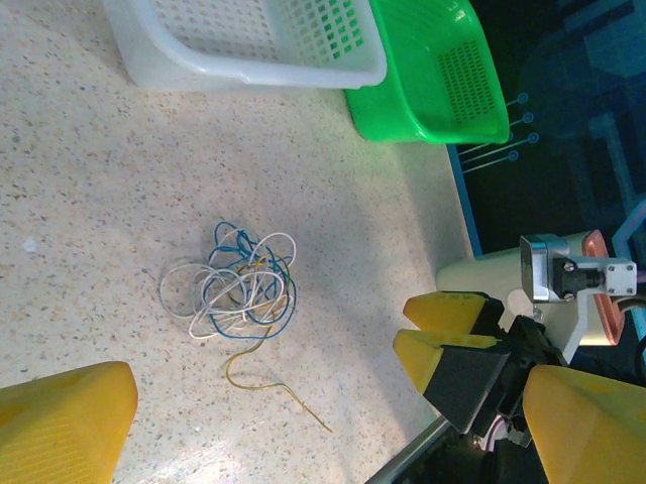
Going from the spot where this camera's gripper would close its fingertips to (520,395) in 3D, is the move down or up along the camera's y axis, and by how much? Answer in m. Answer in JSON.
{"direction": "down", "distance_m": 0.058}

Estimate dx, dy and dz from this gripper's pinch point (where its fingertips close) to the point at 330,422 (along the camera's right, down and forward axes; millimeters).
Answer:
(6, 147, 298)

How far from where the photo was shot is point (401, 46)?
0.65 metres

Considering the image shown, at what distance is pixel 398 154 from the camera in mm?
591

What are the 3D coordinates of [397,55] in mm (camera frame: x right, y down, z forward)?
(122, -304, 641)

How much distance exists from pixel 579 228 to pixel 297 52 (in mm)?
534

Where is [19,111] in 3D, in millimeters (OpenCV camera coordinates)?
(-201, -86, 258)

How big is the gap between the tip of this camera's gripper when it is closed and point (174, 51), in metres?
0.22

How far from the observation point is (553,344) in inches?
10.09

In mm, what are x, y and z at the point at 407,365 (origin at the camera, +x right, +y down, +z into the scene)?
(55, 81, 255)

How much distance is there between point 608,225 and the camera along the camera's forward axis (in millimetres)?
619

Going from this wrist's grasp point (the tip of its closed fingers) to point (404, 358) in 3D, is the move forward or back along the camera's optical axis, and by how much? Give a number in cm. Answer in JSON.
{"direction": "forward", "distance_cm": 16.5}

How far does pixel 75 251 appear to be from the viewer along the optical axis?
26.4 centimetres

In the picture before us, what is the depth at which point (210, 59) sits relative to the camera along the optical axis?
0.802ft

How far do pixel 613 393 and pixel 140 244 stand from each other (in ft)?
0.97

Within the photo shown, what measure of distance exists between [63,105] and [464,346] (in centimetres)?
31.8

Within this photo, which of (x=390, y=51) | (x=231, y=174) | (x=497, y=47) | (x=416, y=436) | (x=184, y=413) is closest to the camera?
(x=184, y=413)

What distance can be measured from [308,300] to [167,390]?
16.1 centimetres

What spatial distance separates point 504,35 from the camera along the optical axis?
0.69 metres

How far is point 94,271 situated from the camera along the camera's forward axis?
0.27 metres

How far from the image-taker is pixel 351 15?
15.92 inches

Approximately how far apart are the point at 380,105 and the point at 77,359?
392mm

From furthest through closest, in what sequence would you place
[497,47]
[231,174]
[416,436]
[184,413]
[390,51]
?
[497,47], [416,436], [390,51], [231,174], [184,413]

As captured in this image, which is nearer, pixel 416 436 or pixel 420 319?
pixel 420 319

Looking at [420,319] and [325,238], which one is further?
[325,238]

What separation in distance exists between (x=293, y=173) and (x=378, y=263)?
0.532 ft
